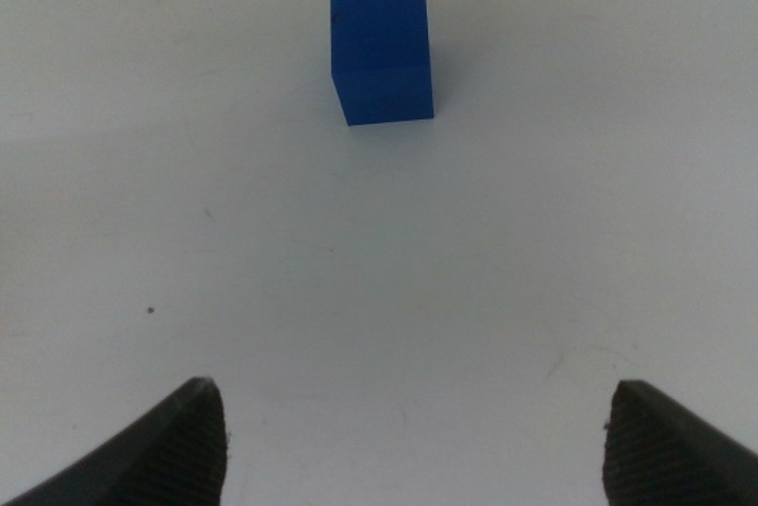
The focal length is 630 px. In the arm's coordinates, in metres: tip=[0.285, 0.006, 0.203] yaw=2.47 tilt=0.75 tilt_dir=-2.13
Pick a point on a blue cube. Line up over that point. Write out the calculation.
Blue cube: at (379, 27)
Where the gripper would land: (436, 484)
Error right in the picture ~ -0.020 m
Error up in the picture ~ 0.215 m
Picture right, in the arm's axes = (cos(yaw), sin(yaw)) = (cos(2.47), sin(2.47)) = (-0.783, 0.622)
Picture up, in the arm's axes = (-sin(yaw), cos(yaw)) = (-0.622, -0.783)
Move = error right * picture right + error up * picture up = -0.020 * (-0.783, 0.622) + 0.215 * (-0.622, -0.783) = (-0.118, -0.181) m
Target = tip + move = (0.285, 0.006) + (-0.118, -0.181) = (0.167, -0.175) m
Distance to move = sqrt((-0.118)**2 + (-0.181)**2) = 0.216 m
Lined up to begin with (within 0.02 m)? 0.216 >= 0.02, so no
